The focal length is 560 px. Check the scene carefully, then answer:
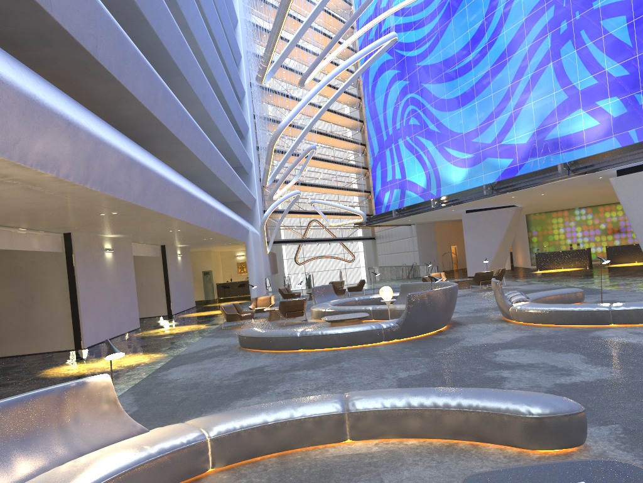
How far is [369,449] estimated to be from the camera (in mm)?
5317

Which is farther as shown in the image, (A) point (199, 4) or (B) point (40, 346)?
(A) point (199, 4)

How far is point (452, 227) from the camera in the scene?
49.4 m

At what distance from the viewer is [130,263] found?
21308 mm

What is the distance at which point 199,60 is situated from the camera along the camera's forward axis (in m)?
25.9

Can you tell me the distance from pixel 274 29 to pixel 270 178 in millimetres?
12817

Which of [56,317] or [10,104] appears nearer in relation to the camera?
[10,104]

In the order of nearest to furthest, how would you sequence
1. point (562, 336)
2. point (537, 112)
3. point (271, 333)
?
point (562, 336), point (271, 333), point (537, 112)

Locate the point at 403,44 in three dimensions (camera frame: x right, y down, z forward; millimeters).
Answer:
(5298, -13915, 35979)

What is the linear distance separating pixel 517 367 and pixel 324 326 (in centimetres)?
826

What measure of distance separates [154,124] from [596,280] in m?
17.9

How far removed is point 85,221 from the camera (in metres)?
14.0

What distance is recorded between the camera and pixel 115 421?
5115 mm

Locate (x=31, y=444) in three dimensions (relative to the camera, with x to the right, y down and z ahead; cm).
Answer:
(-233, 148, 448)

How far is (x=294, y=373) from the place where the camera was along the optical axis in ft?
30.8

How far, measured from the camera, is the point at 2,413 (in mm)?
4370

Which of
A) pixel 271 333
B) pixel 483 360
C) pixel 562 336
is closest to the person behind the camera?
pixel 483 360

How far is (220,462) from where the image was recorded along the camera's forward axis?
5.08 m

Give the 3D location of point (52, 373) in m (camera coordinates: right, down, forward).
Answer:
(-5.88, 2.47, 12.17)

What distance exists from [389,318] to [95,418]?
36.0 ft

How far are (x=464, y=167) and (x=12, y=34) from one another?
80.4ft

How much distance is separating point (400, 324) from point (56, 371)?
773cm

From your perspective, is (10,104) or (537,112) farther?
(537,112)
